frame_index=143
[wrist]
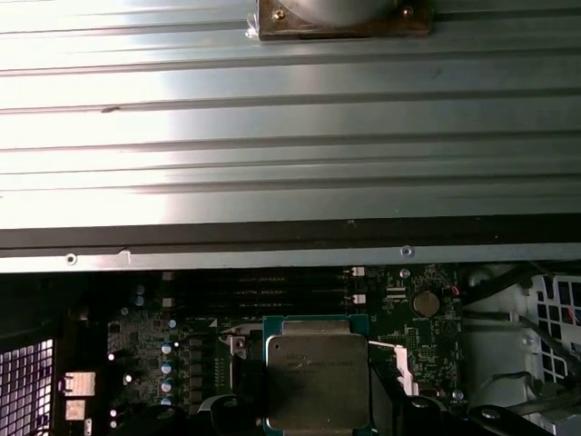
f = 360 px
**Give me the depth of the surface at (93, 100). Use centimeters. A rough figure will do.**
34

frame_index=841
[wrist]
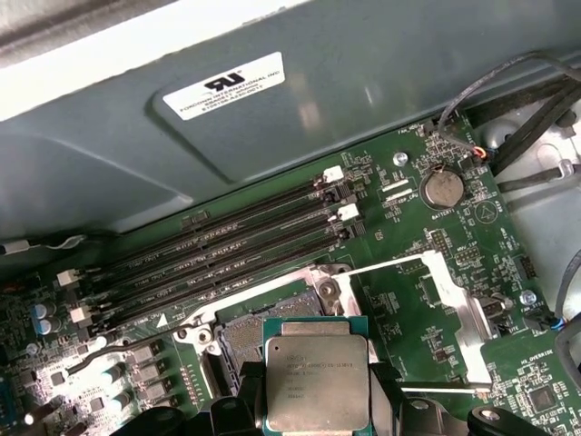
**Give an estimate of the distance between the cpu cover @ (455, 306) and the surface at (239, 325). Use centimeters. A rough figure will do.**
12

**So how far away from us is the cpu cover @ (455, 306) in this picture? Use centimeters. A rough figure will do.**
19

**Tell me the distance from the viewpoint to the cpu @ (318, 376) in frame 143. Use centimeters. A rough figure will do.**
14

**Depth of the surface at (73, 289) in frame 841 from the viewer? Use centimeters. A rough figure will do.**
18

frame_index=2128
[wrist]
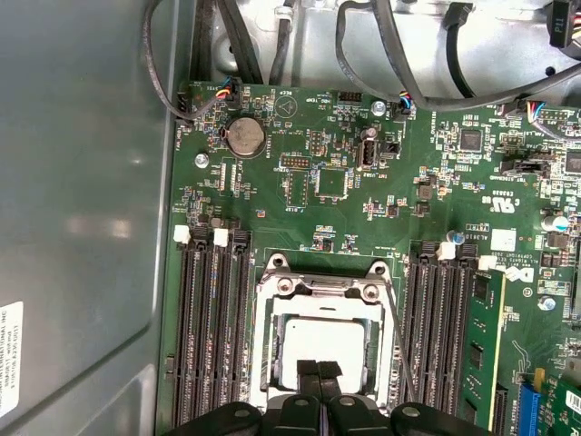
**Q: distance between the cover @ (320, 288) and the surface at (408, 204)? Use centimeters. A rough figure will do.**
7

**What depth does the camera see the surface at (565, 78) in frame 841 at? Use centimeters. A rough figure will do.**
21

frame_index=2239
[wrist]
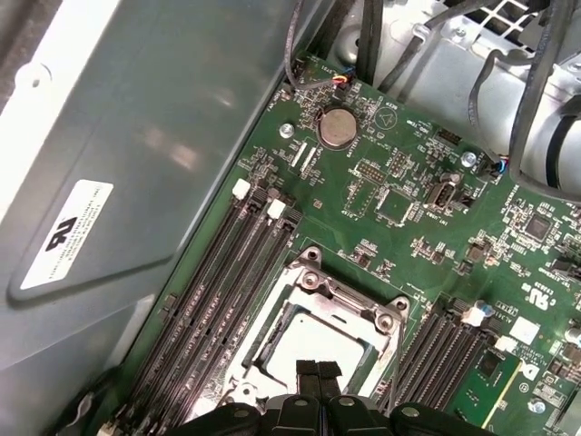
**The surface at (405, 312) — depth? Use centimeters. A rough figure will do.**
20

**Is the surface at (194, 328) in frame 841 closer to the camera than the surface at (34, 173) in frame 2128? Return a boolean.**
False

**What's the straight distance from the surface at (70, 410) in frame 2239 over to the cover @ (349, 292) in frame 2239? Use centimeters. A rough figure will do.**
15

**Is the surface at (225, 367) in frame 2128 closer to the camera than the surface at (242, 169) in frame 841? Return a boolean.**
False

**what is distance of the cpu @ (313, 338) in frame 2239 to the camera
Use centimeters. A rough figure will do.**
19

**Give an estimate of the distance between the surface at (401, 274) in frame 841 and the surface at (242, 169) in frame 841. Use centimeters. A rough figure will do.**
10

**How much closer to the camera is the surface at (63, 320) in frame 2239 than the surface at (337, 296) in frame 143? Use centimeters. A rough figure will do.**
17

